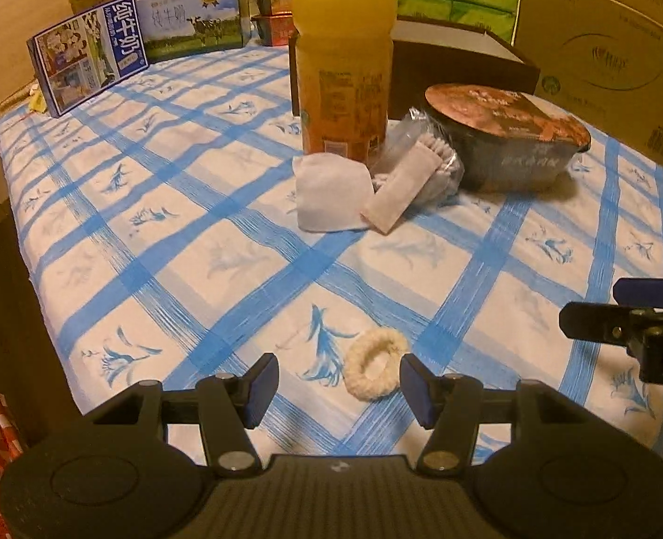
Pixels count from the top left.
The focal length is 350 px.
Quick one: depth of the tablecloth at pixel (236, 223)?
The camera is separated from the tablecloth at pixel (236, 223) by 0.316 m.
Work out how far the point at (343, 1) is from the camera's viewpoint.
From the look of it, the point at (343, 1) is 0.206 m from the camera.
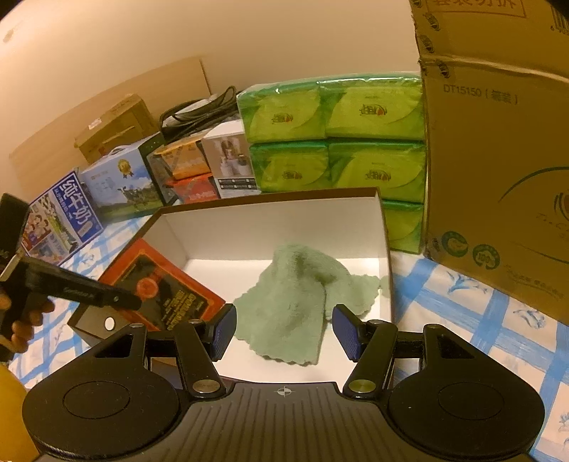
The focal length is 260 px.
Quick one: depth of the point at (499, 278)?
The camera is separated from the point at (499, 278) by 0.253 m.
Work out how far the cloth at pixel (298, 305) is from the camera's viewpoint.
From the look of it, the cloth at pixel (298, 305) is 0.289 m from the camera.
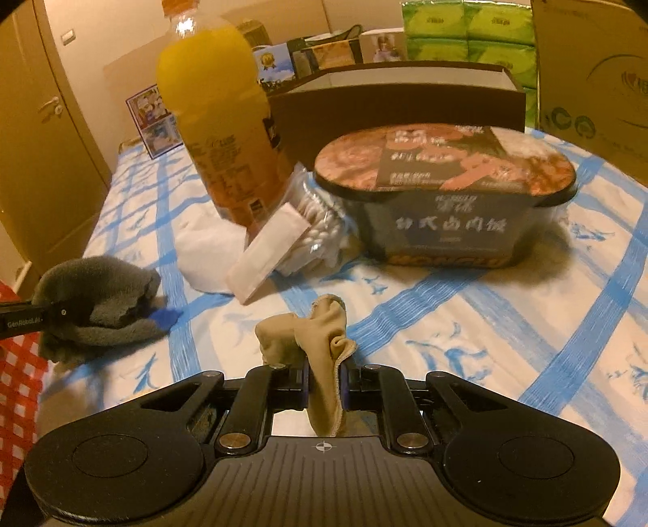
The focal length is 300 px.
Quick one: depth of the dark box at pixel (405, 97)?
The camera is separated from the dark box at pixel (405, 97) by 0.269 m.
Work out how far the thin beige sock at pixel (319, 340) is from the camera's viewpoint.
From the look of it, the thin beige sock at pixel (319, 340) is 0.117 m from the camera.
